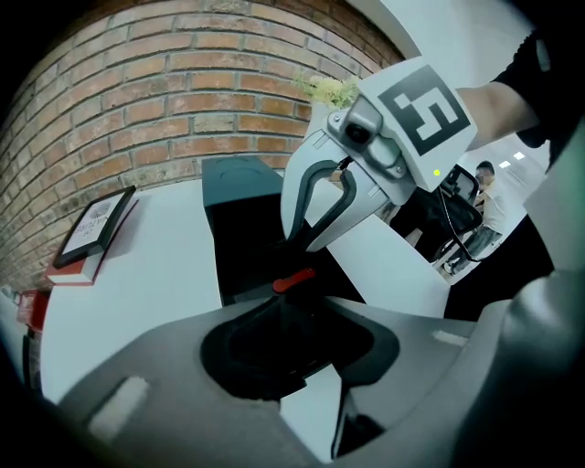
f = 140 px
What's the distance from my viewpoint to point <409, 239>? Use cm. The depth is 89.8 cm.
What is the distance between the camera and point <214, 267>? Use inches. Close to 7.1 in.
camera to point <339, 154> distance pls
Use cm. 11.2 cm, roughly.
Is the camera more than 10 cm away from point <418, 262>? yep
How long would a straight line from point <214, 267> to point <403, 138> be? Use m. That's roughly 0.250 m.
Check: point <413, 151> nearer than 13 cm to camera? yep
